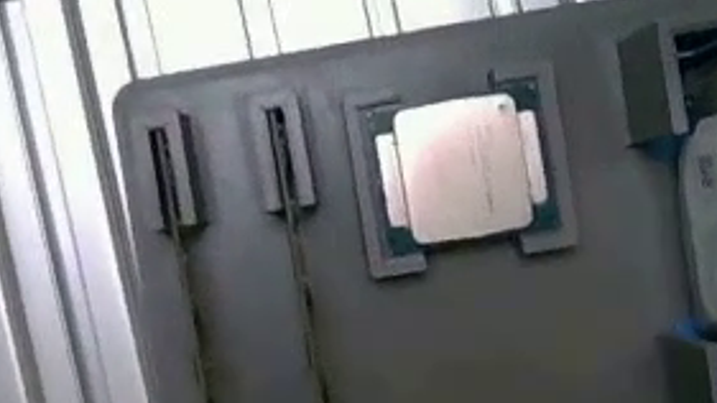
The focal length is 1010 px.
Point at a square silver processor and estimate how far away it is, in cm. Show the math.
Pixel: (460, 164)
Edge pixels: (384, 183), (542, 155)
Apparent size = sqrt((542 - 384)^2 + (183 - 155)^2) = 160 px
Physical size ≈ 4.9 cm
Distance from the camera = focal length * physical size / apparent size = 1010 * 4.9 / 160 = 30.9 cm
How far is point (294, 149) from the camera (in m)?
0.30
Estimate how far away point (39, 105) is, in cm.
33.5
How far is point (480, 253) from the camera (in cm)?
32.0
